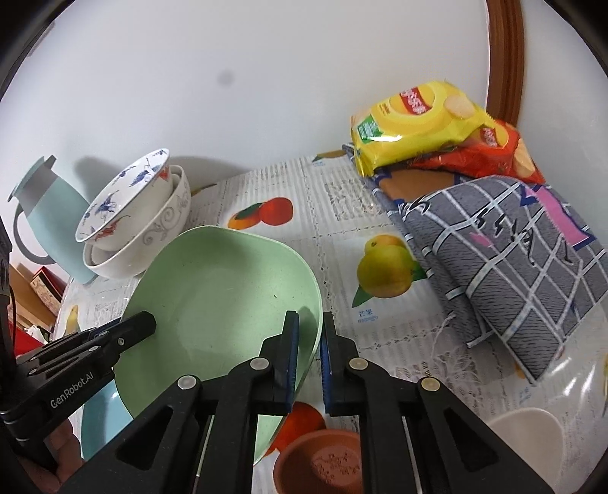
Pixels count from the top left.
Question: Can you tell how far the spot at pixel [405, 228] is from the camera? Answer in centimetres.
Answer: about 21.4 cm

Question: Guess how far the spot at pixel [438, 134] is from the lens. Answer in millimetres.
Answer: about 204 mm

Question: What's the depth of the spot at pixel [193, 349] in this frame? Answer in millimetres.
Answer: about 137 mm

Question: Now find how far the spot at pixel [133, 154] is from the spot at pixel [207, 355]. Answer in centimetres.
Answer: about 36.1 cm

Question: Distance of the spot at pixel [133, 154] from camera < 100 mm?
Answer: nope

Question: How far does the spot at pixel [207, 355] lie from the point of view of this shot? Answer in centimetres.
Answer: about 13.5 cm

